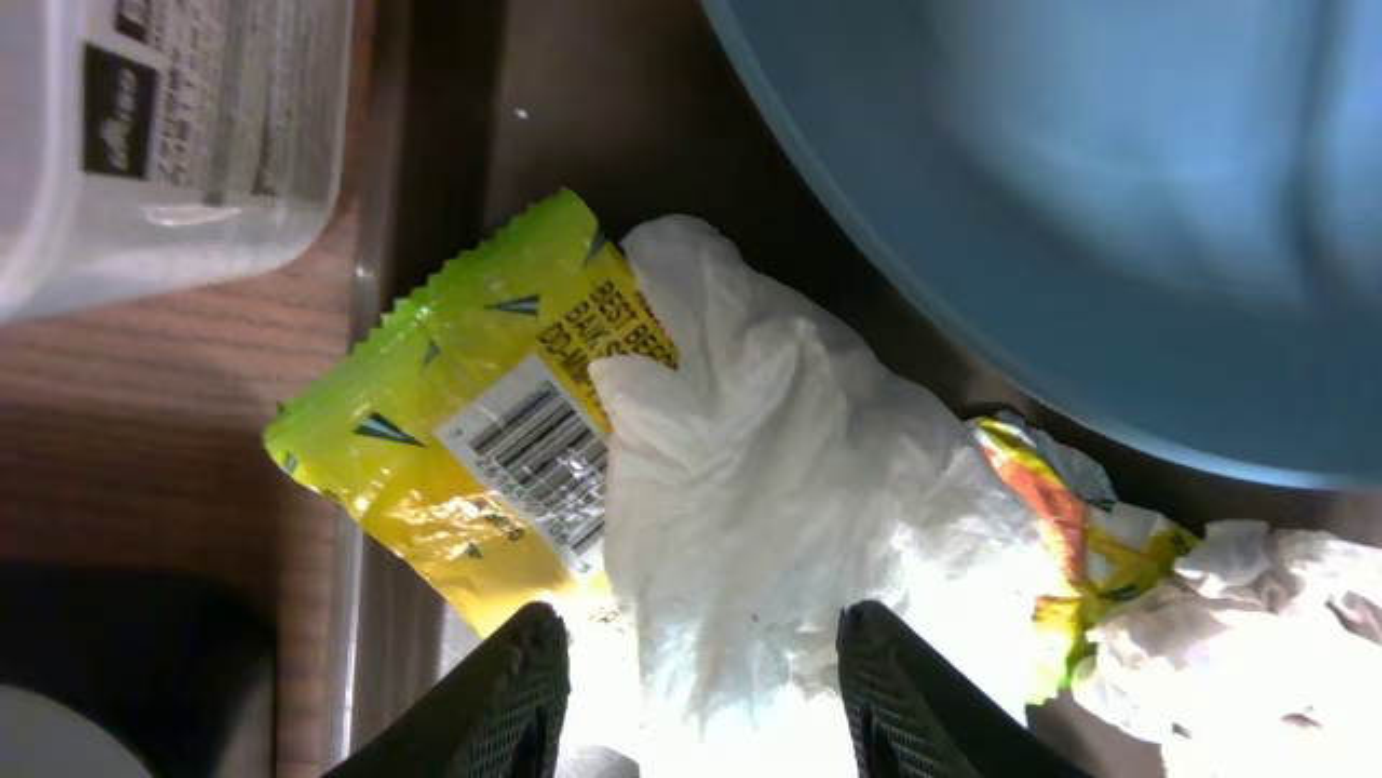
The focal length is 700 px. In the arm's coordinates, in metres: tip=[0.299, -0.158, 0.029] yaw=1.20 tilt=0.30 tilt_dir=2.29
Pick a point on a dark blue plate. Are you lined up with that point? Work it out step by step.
Dark blue plate: at (1080, 197)
Going straight down, the gripper lands at: (689, 638)
Offset right in the picture ≈ 0.074 m
Offset up in the picture ≈ 0.062 m
Picture right, in the arm's axes = (cos(yaw), sin(yaw)) = (cos(1.20), sin(1.20)) = (0.362, 0.932)
Picture up, in the arm's axes = (-sin(yaw), cos(yaw)) = (-0.932, 0.362)
Move = offset right × picture right + offset up × picture up = 0.074 × (0.362, 0.932) + 0.062 × (-0.932, 0.362) = (-0.031, 0.091) m
New position = tip + move = (0.299, -0.158) + (-0.031, 0.091) = (0.268, -0.067) m
Distance to move = √((-0.031)² + 0.091²) = 0.096 m
Lined up (within 0.02 m)? 0.096 ≥ 0.02, so no
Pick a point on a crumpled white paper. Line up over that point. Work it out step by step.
Crumpled white paper: at (756, 476)
Going straight down, the gripper lands at: (689, 638)
Offset right in the picture ≈ 0.010 m
Offset up in the picture ≈ 0.022 m
Picture right, in the arm's axes = (cos(yaw), sin(yaw)) = (cos(1.20), sin(1.20)) = (0.362, 0.932)
Picture up, in the arm's axes = (-sin(yaw), cos(yaw)) = (-0.932, 0.362)
Move = offset right × picture right + offset up × picture up = 0.010 × (0.362, 0.932) + 0.022 × (-0.932, 0.362) = (-0.017, 0.017) m
New position = tip + move = (0.299, -0.158) + (-0.017, 0.017) = (0.282, -0.141) m
Distance to move = √((-0.017)² + 0.017²) = 0.024 m
Lined up already (within 0.02 m)? 0.024 ≥ 0.02, so no
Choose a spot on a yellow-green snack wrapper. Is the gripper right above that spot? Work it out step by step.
Yellow-green snack wrapper: at (465, 411)
Going straight down, the gripper lands at: (689, 638)
Offset right in the picture ≈ -0.030 m
Offset up in the picture ≈ 0.029 m
Picture right, in the arm's axes = (cos(yaw), sin(yaw)) = (cos(1.20), sin(1.20)) = (0.362, 0.932)
Picture up, in the arm's axes = (-sin(yaw), cos(yaw)) = (-0.932, 0.362)
Move = offset right × picture right + offset up × picture up = -0.030 × (0.362, 0.932) + 0.029 × (-0.932, 0.362) = (-0.038, -0.017) m
New position = tip + move = (0.299, -0.158) + (-0.038, -0.017) = (0.261, -0.175) m
Distance to move = √((-0.038)² + (-0.017)²) = 0.042 m
Lined up (within 0.02 m)? 0.042 ≥ 0.02, so no
